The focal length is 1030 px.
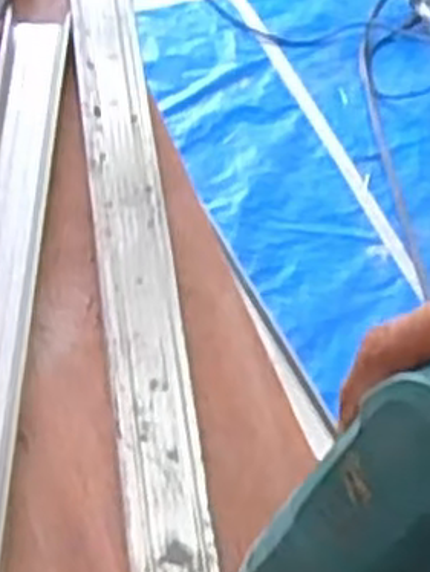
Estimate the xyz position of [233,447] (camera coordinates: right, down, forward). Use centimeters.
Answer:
(1.1, 9.6, 61.7)

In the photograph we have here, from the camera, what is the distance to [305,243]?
5.155 feet

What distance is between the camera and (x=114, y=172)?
707mm

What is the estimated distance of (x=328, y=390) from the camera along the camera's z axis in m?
1.445

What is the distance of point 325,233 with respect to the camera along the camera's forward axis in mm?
1590

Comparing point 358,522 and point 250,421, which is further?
point 250,421

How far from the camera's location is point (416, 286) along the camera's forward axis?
1571 mm

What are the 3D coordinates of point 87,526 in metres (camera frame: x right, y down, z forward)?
(-0.074, 0.141, 0.597)

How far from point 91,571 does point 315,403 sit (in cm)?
84.2

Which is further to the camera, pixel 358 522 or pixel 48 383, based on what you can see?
pixel 48 383

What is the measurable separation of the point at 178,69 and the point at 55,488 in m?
1.250

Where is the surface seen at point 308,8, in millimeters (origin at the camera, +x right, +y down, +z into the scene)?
(163, -490, 1853)

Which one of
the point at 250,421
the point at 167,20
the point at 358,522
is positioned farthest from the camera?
the point at 167,20

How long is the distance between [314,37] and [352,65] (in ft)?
0.285

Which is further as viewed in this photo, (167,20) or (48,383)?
(167,20)

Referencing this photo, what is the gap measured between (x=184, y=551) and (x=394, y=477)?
24.6 centimetres

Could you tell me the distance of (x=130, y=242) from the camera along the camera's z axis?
2.232 feet

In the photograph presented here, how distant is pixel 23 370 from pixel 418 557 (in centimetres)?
34.5

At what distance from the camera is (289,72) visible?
1772 millimetres

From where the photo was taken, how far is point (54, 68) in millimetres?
784

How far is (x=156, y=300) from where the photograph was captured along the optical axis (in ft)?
2.170

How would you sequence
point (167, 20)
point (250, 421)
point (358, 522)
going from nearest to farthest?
point (358, 522), point (250, 421), point (167, 20)

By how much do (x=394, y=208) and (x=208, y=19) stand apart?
0.487m
